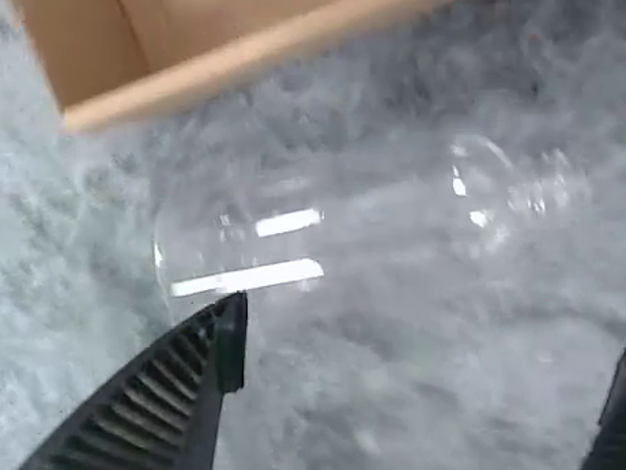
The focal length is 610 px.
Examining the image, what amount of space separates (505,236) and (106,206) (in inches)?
5.18

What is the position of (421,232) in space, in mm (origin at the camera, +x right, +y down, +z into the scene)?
(33, -1, 184)

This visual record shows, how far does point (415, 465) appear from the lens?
0.206 m

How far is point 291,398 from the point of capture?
21.2 cm

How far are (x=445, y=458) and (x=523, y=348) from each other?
0.047 meters

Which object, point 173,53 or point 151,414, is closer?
point 151,414

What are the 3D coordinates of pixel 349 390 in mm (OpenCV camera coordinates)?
(12, 51, 205)

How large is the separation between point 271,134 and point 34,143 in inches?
3.47

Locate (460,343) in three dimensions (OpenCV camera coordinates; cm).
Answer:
(4.6, 3.4, 19.1)

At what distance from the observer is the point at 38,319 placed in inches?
9.29

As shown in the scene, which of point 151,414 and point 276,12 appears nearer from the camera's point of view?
point 151,414

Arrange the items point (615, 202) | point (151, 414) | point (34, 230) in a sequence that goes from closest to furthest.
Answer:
point (151, 414)
point (615, 202)
point (34, 230)

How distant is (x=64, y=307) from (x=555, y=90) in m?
0.183

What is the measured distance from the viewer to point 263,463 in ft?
0.730

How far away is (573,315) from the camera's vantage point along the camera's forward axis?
180 mm

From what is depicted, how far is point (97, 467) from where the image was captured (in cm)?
8.6

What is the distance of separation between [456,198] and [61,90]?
11.5 cm

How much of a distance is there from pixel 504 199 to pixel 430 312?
0.136 ft

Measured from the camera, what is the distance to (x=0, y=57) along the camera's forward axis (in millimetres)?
210

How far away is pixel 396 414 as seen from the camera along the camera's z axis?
0.666 feet

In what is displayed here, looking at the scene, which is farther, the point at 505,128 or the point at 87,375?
the point at 87,375

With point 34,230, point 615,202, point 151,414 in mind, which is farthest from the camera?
point 34,230

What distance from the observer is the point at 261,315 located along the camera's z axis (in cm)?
20.6
